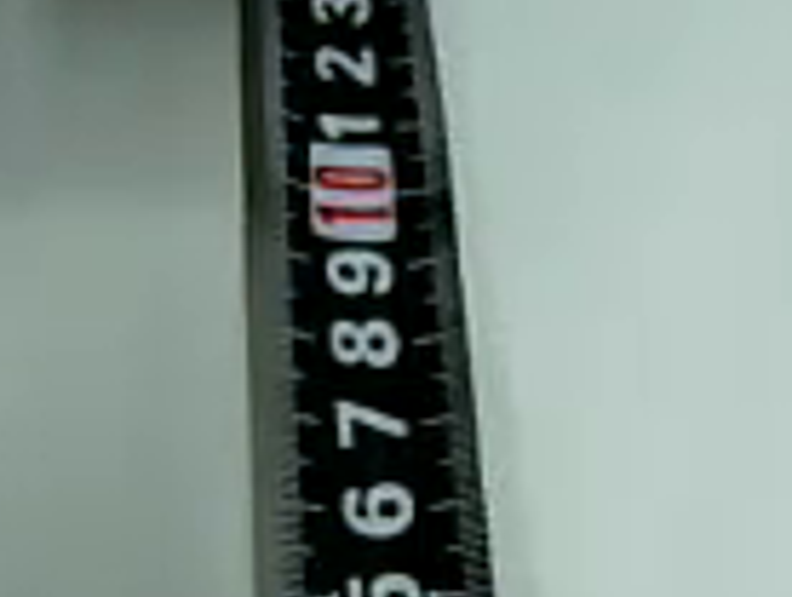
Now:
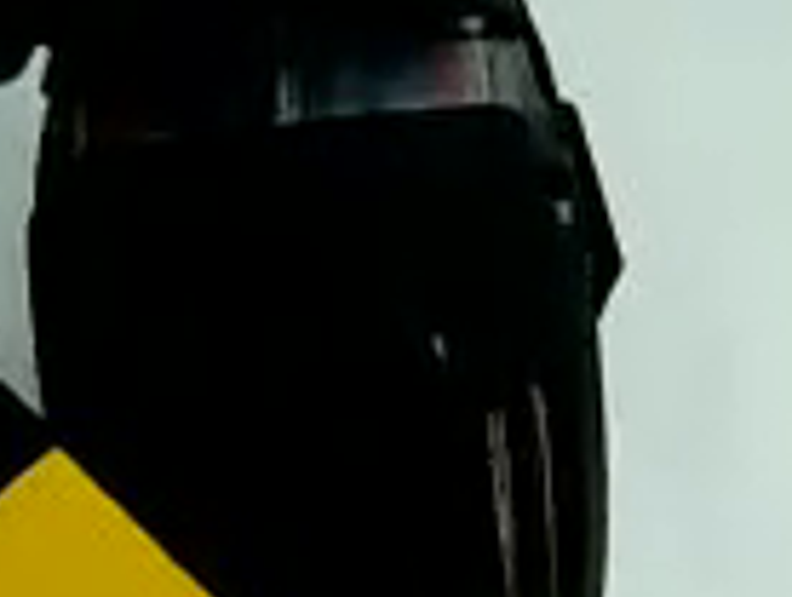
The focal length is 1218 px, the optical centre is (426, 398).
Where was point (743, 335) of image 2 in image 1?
out of view
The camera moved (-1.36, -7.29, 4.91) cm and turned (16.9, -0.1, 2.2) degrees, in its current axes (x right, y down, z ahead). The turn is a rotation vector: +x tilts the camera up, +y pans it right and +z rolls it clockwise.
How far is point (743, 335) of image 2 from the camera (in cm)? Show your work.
Match in image 1: out of view, so can't triangulate
Depth ≈ 18.3 cm
